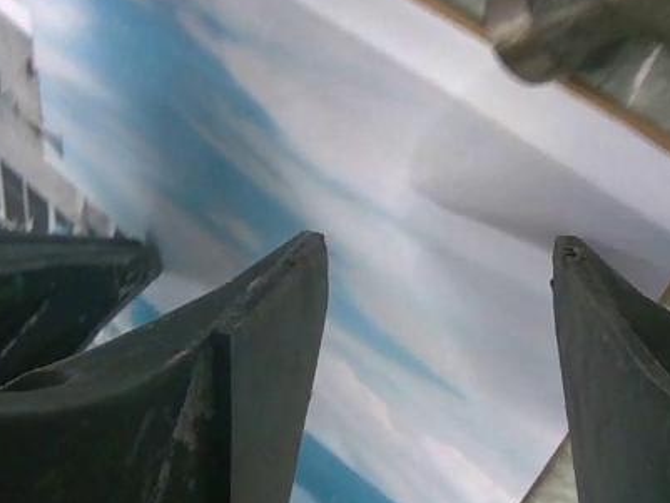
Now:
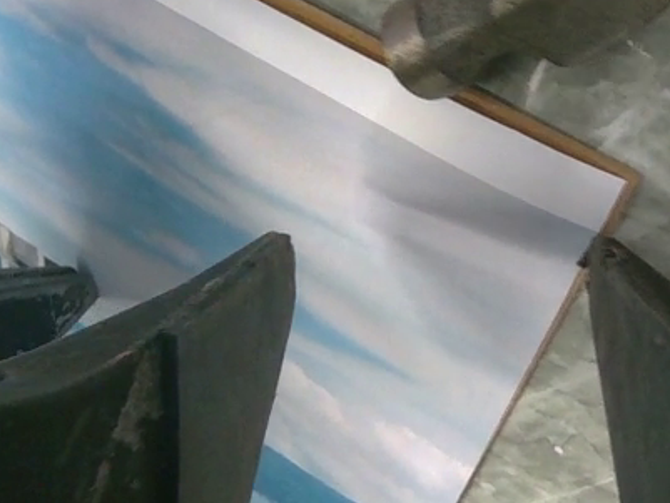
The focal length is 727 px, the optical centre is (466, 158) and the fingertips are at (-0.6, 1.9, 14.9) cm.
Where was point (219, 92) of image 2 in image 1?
[301, 70]
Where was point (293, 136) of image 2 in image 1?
[373, 118]
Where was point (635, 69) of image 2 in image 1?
out of view
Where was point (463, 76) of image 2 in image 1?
[568, 61]
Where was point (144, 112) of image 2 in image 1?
[221, 88]
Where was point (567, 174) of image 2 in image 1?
[668, 178]
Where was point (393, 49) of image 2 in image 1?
[496, 28]
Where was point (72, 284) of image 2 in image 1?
[137, 256]
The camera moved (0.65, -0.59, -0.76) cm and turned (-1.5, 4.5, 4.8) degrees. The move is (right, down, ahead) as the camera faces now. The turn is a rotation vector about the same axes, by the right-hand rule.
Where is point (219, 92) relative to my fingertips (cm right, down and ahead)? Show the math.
In image 1: (301, 70)
Lens distortion: small
Corrected for the turn = (301, 70) rotated by (1.5, -4.5, -4.8) degrees = (231, 65)
Shift in y = 65 − 92 = -27 px
Pixels from centre = 65 − 158 = -93 px
Depth = (focal length × move down − pixels from centre × move ahead) ÷ shift = (727 × (-0.59) − (-93) × (-0.76)) ÷ (-27) = (-428.93 − 70.68) ÷ (-27) = -499.61 ÷ (-27) = 18.5 cm
Right of the camera = (x − centre x) × depth ÷ focal length = (219 − 466) × 18.5 ÷ 727 = -6.3 cm
Down from the camera = (y − centre y) × depth ÷ focal length = (92 − 158) × 18.5 ÷ 727 = -1.7 cm
Offset = (right, down, depth) − fingertips = (-6.3, -1.7, 18.5) − (-0.6, 1.9, 14.9) = (-5.7, -3.6, 3.6) cm
Between the fingers? no
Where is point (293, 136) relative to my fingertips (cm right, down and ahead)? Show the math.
In image 1: (373, 118)
Lens distortion: small
Corrected for the turn = (373, 118) rotated by (1.5, -4.5, -4.8) degrees = (310, 109)
Shift in y = 109 − 136 = -27 px
Pixels from centre = 109 − 158 = -49 px
Depth = (focal length × move down − pixels from centre × move ahead) ÷ shift = (727 × (-0.59) − (-49) × (-0.76)) ÷ (-27) = (-428.93 − 37.24) ÷ (-27) = -466.17 ÷ (-27) = 17.3 cm
Right of the camera = (x − centre x) × depth ÷ focal length = (293 − 466) × 17.3 ÷ 727 = -4.1 cm
Down from the camera = (y − centre y) × depth ÷ focal length = (136 − 158) × 17.3 ÷ 727 = -0.5 cm
Offset = (right, down, depth) − fingertips = (-4.1, -0.5, 17.3) − (-0.6, 1.9, 14.9) = (-3.5, -2.4, 2.4) cm
Between the fingers? no
